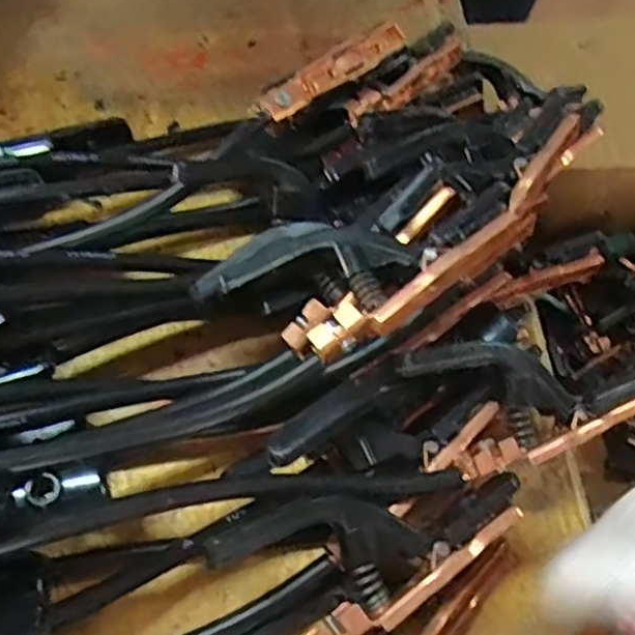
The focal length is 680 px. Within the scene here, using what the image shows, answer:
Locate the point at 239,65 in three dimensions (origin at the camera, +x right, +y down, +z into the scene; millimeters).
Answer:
(-49, -159, 428)

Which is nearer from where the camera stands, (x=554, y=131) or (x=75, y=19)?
(x=554, y=131)

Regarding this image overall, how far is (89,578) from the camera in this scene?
26.1cm

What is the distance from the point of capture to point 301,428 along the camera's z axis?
0.260m

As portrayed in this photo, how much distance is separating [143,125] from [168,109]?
19 mm

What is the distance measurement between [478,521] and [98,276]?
7.64 inches

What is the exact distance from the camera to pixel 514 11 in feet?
4.039

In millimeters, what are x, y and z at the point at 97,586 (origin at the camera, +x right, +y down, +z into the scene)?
(-84, 103, 260)

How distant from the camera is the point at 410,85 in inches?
14.73

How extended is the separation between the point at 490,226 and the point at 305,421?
10.4cm

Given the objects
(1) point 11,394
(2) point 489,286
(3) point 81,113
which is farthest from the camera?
(3) point 81,113

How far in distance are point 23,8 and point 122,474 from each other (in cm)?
32.8

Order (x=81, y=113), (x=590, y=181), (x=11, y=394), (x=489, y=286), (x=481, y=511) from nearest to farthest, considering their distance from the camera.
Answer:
1. (x=481, y=511)
2. (x=11, y=394)
3. (x=489, y=286)
4. (x=81, y=113)
5. (x=590, y=181)

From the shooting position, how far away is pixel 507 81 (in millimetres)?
429

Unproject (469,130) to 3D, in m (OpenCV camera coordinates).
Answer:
(0.073, -0.089, 0.323)

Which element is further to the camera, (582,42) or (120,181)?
(582,42)

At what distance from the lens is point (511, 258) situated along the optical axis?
0.348m

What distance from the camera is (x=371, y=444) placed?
27.6 cm

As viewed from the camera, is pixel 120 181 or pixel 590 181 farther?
pixel 590 181

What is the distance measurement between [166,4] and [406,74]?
0.190 m

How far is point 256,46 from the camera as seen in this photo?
0.439 meters

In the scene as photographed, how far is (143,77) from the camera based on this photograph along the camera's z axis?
0.422m

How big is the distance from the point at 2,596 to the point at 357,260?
0.180 m
